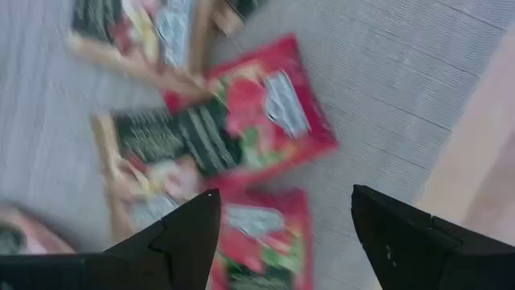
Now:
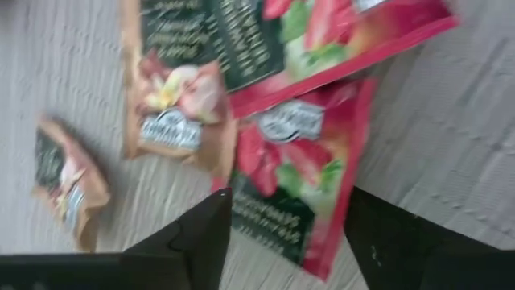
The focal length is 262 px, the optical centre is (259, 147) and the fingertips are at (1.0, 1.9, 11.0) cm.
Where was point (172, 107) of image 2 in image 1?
[159, 194]
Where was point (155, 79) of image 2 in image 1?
[139, 174]
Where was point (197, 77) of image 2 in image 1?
[179, 171]
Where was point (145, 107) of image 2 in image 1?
[131, 197]
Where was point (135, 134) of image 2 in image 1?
[124, 217]
